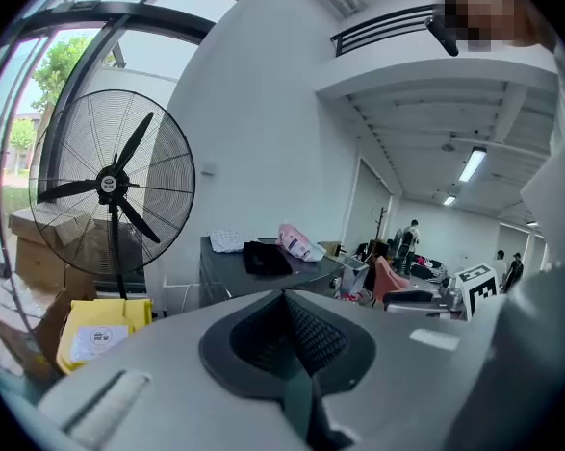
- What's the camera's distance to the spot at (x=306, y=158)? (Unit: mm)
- around 1333 millimeters
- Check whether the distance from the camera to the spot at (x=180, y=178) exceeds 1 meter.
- no
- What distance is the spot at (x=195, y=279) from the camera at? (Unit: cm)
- around 93.9 centimeters
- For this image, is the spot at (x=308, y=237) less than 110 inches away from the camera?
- yes
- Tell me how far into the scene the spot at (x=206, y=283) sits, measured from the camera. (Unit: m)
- around 0.550 meters
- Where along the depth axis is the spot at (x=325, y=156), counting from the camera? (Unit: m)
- around 1.508 meters
